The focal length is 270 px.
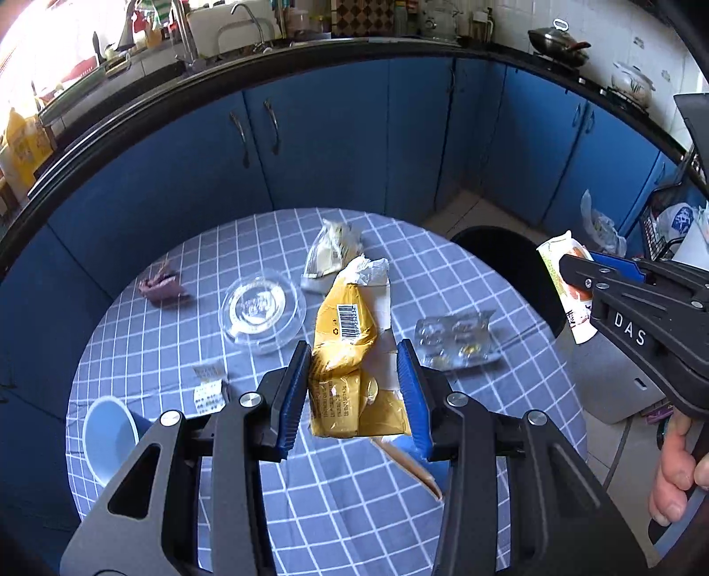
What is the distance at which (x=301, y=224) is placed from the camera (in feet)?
1.06

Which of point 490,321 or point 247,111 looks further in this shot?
point 247,111

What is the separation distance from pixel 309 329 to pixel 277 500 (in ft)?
0.50

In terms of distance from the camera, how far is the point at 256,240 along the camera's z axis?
1.018 feet

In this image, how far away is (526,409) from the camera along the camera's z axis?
0.19m

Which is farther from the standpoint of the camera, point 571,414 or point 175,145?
point 175,145

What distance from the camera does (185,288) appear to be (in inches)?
10.77

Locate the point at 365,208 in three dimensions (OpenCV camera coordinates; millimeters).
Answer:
(35, -229, 792)

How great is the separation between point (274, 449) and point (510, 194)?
4.774ft

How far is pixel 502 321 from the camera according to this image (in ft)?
0.78

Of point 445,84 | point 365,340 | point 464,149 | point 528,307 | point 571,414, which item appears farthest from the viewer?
point 464,149

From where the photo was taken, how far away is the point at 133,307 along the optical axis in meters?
0.26

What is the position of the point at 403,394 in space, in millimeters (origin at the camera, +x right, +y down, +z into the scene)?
(19, 41, 96)

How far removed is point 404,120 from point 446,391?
2.553ft

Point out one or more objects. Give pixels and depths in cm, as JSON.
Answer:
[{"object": "checked tablecloth", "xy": [177, 328], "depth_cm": 24.4}, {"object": "yellow snack wrapper", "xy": [350, 355], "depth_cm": 10.6}]

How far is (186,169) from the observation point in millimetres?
345

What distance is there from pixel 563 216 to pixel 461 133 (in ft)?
2.07

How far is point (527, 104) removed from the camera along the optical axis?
78.6cm
